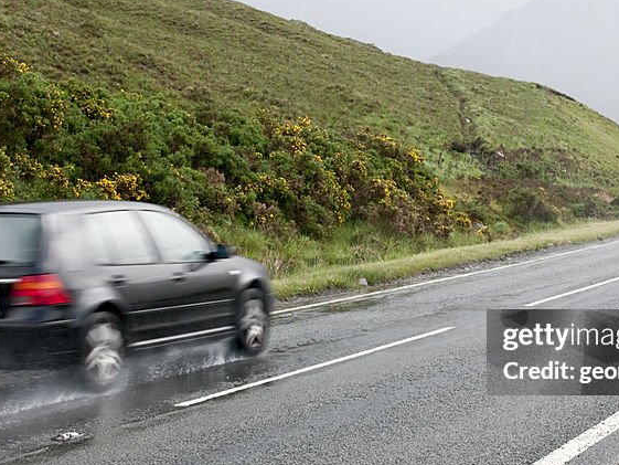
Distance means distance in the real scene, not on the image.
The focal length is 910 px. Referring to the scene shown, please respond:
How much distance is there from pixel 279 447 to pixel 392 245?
726 inches

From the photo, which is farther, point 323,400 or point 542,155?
point 542,155

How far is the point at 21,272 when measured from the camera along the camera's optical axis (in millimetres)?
7652

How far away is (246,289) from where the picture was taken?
996 cm

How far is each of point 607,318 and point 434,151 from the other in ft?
103

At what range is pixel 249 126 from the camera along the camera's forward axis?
1066 inches

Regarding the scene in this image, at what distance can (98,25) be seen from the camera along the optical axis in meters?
42.9

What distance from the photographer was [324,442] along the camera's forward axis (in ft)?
20.7

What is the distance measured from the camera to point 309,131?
29.4 metres

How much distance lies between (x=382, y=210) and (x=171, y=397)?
1841 centimetres

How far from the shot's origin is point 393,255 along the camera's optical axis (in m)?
23.4

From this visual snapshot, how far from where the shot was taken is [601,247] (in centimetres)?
2392

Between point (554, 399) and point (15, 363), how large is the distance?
4.42 metres

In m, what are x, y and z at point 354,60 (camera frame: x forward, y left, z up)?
(61.57, -3.07, 11.64)

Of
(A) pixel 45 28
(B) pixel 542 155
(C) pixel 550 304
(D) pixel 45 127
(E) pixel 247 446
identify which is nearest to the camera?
(E) pixel 247 446

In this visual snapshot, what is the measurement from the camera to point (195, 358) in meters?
9.76

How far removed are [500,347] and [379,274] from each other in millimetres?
7658

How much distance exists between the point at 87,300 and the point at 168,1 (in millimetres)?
54294

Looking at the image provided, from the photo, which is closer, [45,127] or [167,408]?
[167,408]

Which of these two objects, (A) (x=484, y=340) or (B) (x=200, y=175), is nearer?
(A) (x=484, y=340)

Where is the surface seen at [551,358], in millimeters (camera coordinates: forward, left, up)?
(9325, -2508, -1307)

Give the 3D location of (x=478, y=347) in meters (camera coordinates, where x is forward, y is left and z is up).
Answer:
(10.04, -1.88, -1.28)

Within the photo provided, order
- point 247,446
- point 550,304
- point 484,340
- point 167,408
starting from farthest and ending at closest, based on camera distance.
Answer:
point 550,304
point 484,340
point 167,408
point 247,446
